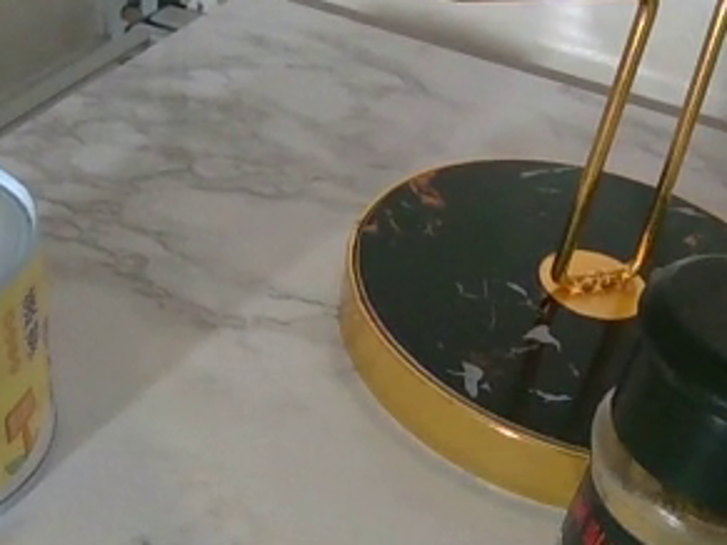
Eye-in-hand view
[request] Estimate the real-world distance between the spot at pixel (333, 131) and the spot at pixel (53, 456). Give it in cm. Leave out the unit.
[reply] 20.0
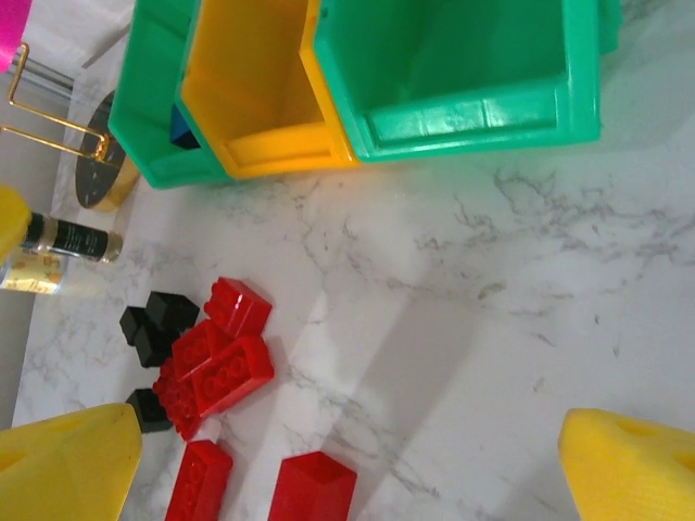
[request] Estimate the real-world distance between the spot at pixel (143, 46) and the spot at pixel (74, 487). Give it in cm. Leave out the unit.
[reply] 40.1
